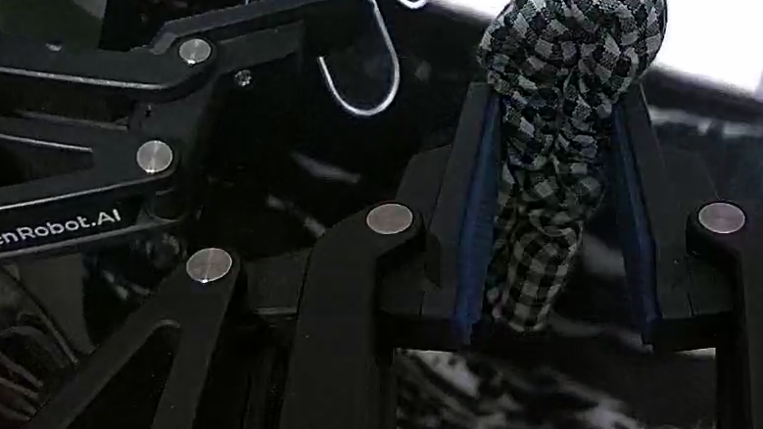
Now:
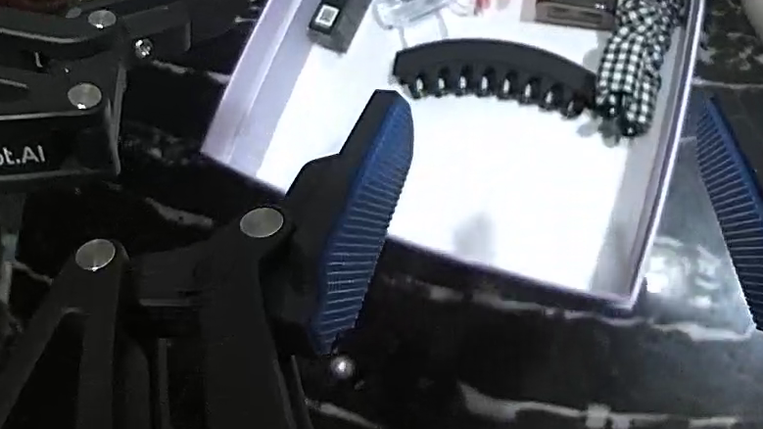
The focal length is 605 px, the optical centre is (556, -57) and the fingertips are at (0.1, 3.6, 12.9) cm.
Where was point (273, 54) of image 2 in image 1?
out of view
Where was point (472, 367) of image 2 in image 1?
[593, 206]
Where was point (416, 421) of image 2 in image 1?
[515, 281]
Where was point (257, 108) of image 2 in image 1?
out of view
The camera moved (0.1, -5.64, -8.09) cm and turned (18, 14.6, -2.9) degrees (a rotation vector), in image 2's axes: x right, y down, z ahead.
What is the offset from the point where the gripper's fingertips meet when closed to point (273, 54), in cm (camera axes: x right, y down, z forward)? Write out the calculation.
Match in image 1: out of view, so can't triangulate
Depth ≈ 31.0 cm
Right of the camera ≈ -15.9 cm
Down from the camera ≈ 6.3 cm
Offset = (right, down, depth) − fingertips = (-15.9, 6.3, 31.0) − (0.1, 3.6, 12.9) = (-16.0, 2.7, 18.1) cm
Between the fingers? no
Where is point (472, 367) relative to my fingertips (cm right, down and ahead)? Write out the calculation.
Match in image 1: (593, 206)
Lens distortion: too large to triangulate
Depth ≈ 24.3 cm
Right of the camera ≈ -4.1 cm
Down from the camera ≈ 21.0 cm
Offset = (right, down, depth) − fingertips = (-4.1, 21.0, 24.3) − (0.1, 3.6, 12.9) = (-4.2, 17.4, 11.4) cm
Between the fingers? no
